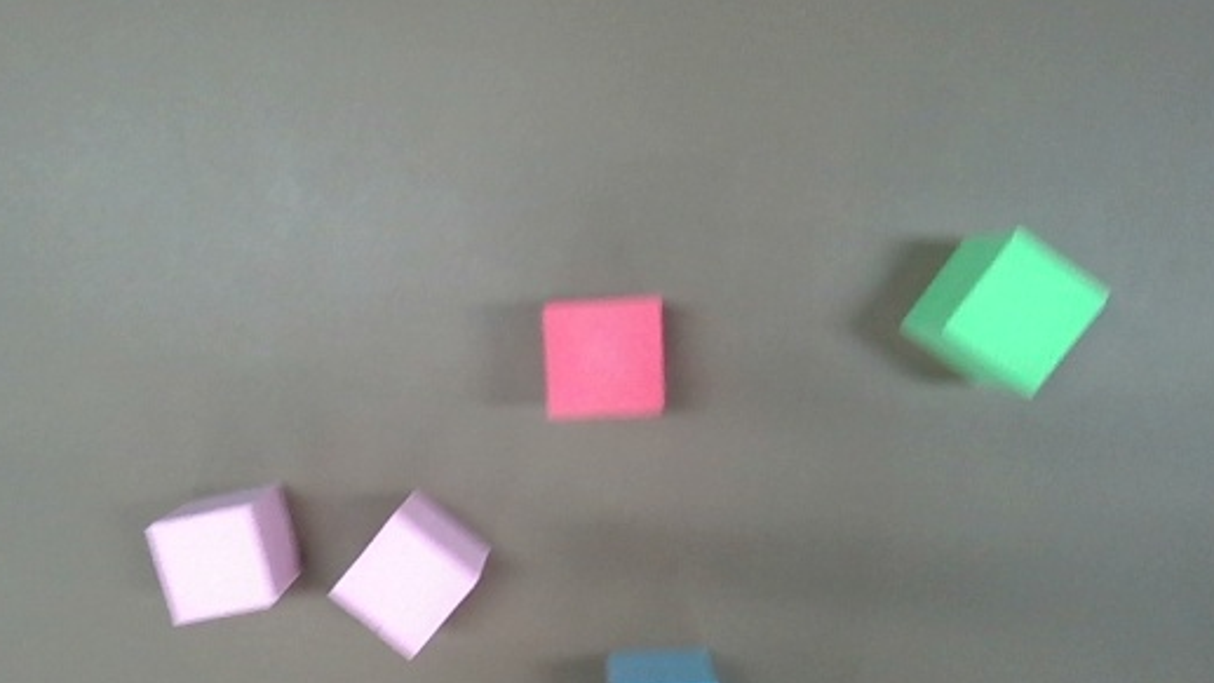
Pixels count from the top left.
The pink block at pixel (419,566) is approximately 82 mm in width.
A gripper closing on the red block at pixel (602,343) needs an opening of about 62 mm.
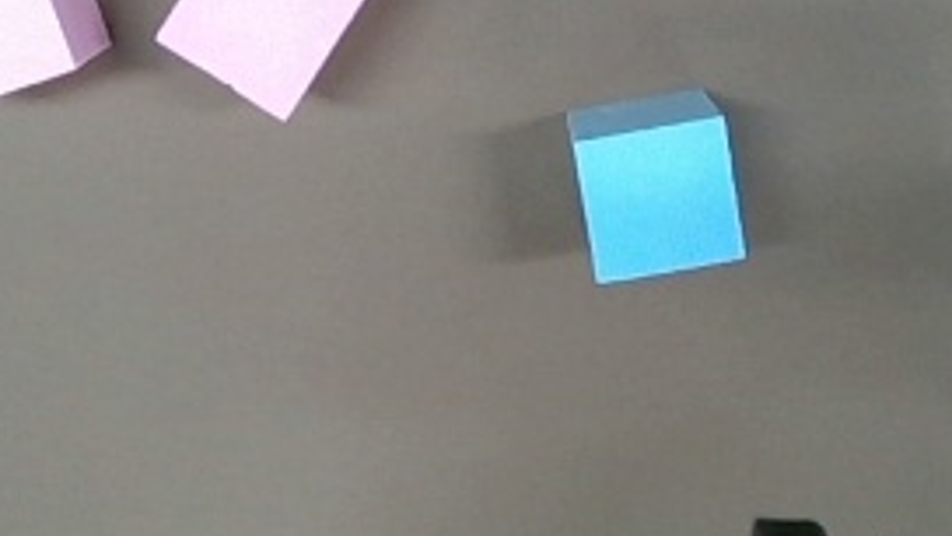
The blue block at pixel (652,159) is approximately 61 mm in width.
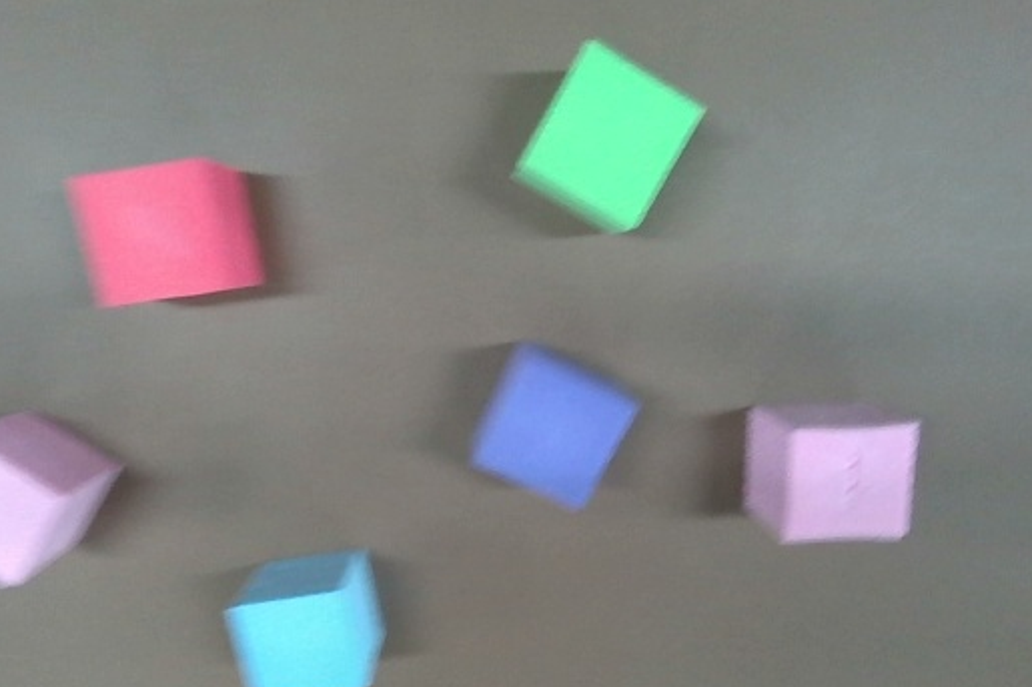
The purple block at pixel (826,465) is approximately 85 mm in width.
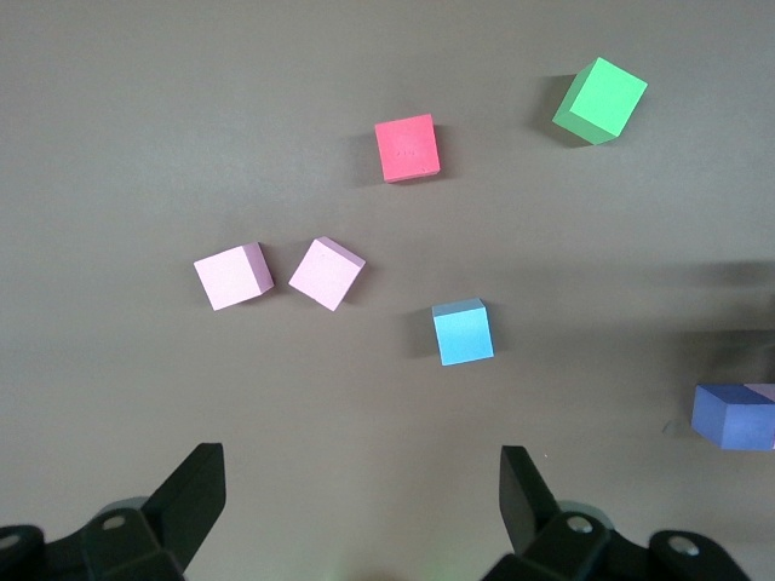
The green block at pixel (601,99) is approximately 73 mm in width.
